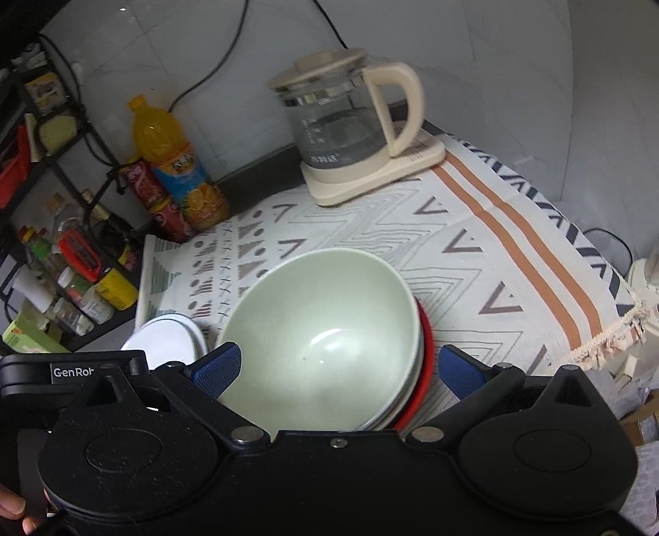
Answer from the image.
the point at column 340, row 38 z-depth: 0.421m.
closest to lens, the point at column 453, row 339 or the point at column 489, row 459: The point at column 489, row 459.
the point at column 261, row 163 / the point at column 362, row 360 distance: 0.450m.
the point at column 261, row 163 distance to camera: 0.556m.
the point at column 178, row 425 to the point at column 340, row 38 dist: 0.573m.
